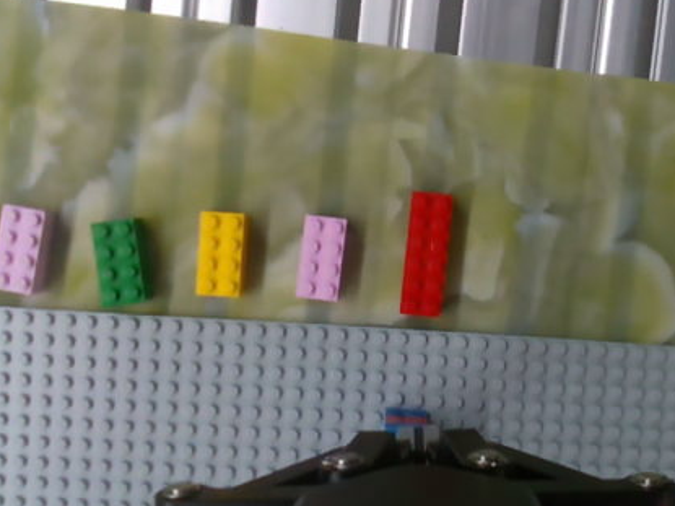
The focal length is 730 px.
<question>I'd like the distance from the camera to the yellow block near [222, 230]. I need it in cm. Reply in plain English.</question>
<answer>In camera coordinates, the yellow block near [222, 230] has a depth of 27.3 centimeters.</answer>
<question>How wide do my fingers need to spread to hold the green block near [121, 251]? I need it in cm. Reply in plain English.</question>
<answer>The real-world width of the green block near [121, 251] is close to 1.8 centimeters.</answer>
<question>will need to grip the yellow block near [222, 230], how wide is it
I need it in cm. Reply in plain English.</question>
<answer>The yellow block near [222, 230] has a width of 1.7 centimeters.</answer>
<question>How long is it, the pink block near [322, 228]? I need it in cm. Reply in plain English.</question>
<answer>In real life, the pink block near [322, 228] is about 3.1 centimeters long.</answer>
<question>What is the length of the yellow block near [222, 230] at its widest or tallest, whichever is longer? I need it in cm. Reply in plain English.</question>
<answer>The maximum extent of the yellow block near [222, 230] is roughly 3.0 centimeters.</answer>
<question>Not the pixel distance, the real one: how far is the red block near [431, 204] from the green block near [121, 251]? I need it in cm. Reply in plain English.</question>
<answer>The distance separating the red block near [431, 204] and the green block near [121, 251] is roughly 11.5 centimeters.</answer>
